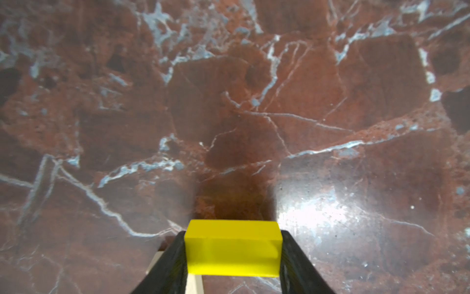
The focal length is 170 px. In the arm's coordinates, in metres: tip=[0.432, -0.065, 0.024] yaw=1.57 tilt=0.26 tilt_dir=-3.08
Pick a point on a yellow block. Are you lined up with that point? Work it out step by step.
Yellow block: pixel (232, 251)
Going straight down, the gripper lands at: (234, 239)
Gap right in the image ~ -0.001 m
Gap up in the image ~ 0.002 m
Image right, in the arm's axes = (cos(yaw), sin(yaw)) = (cos(1.57), sin(1.57)) = (0.001, 1.000)
Image up, in the arm's axes = (-sin(yaw), cos(yaw)) = (-1.000, 0.001)
Move = gap right * image right + gap up * image up = -0.001 * (0.001, 1.000) + 0.002 * (-1.000, 0.001) = (-0.002, -0.001) m
New position = tip + move = (0.432, -0.065) + (-0.002, -0.001) = (0.430, -0.066) m
Distance to move = sqrt((-0.002)**2 + (-0.001)**2) = 0.002 m
Lined up (within 0.02 m)? 0.002 < 0.02, so yes
